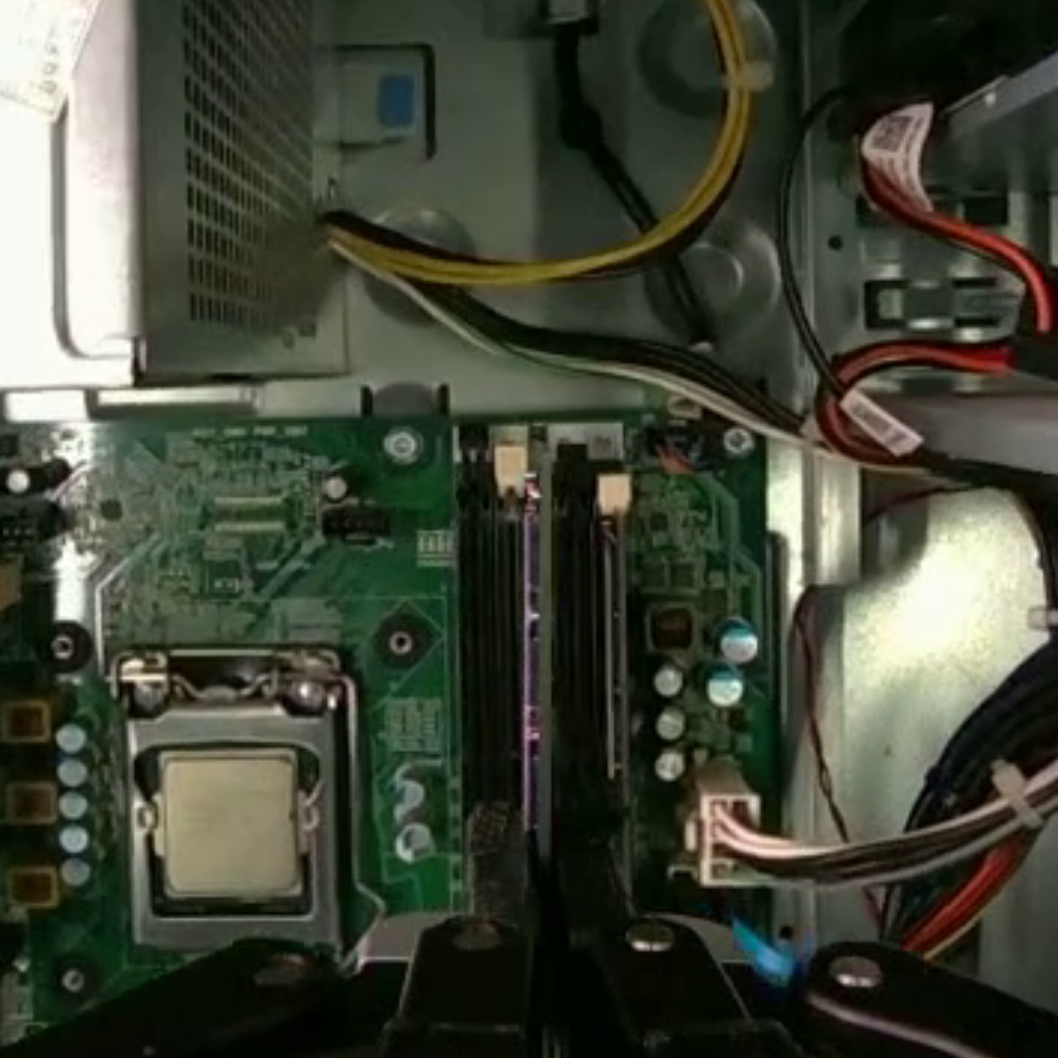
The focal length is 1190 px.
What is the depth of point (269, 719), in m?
0.254
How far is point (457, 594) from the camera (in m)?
0.256
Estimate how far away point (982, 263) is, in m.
0.258
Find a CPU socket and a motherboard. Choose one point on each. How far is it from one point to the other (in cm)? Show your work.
CPU socket: pixel (242, 734), depth ~ 25.4 cm
Motherboard: pixel (75, 707), depth ~ 26.1 cm
Gap across the image ~ 3.9 cm
Depth gap = 26.1 - 25.4 = 0.7 cm
Straight-line distance = sqrt(gap across the image**2 + depth gap**2) = sqrt(3.9**2 + 0.7**2) = 4.0 cm
